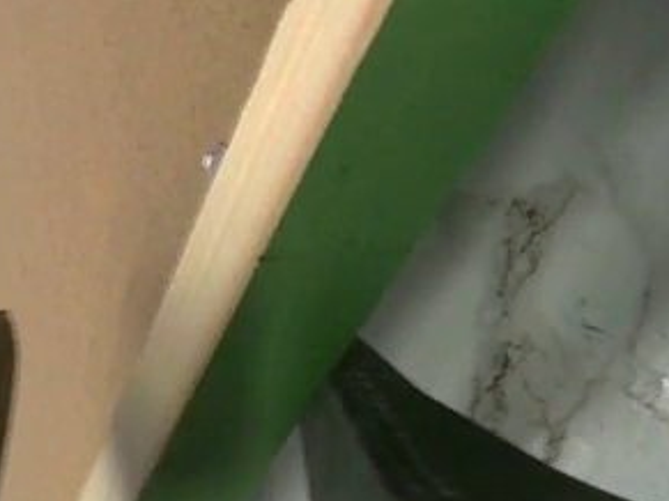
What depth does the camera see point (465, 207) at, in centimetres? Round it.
24 cm
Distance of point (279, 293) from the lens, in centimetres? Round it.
11 cm
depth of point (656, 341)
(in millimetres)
213 mm
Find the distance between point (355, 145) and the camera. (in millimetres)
94 mm
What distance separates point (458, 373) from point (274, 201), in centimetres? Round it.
17 cm
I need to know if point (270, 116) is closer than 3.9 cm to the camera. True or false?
False
